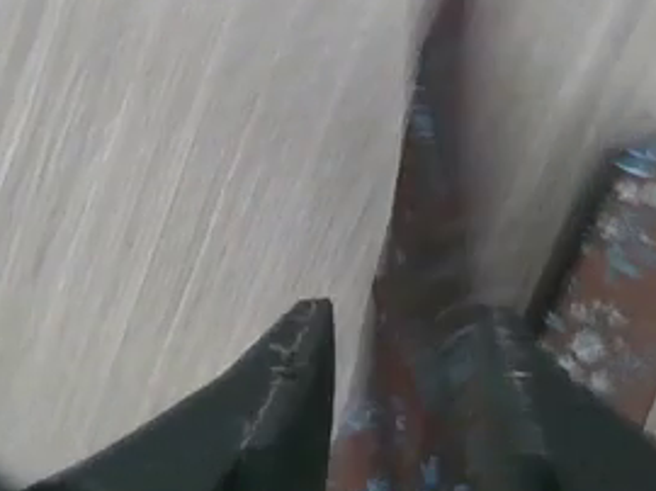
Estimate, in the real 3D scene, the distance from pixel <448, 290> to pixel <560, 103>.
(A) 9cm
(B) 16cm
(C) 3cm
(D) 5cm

(D) 5cm

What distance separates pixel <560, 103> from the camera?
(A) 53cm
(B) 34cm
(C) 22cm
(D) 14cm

(C) 22cm

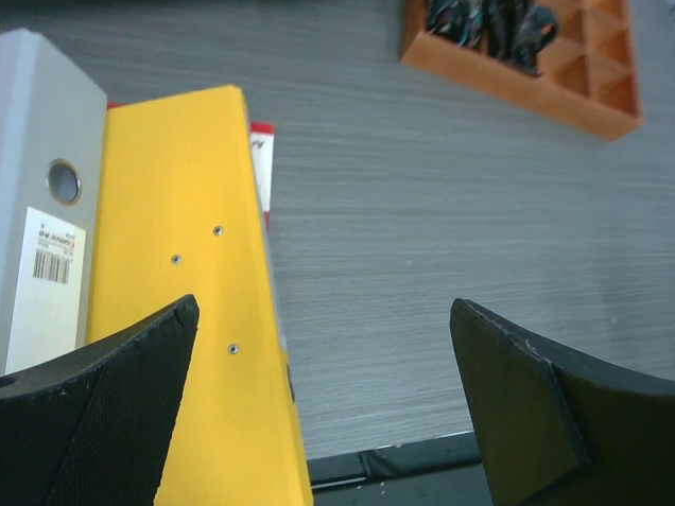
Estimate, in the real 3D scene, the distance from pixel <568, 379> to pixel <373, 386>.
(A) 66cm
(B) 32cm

(B) 32cm

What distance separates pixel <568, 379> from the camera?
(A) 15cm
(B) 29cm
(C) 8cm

(C) 8cm

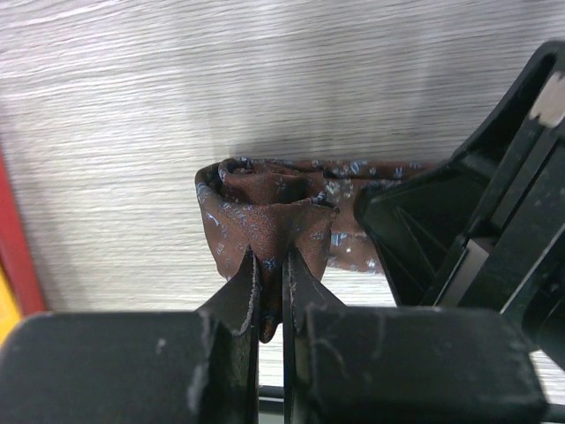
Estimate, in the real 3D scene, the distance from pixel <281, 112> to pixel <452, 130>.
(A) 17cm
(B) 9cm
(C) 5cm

(B) 9cm

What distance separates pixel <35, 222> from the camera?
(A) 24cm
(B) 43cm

(A) 24cm

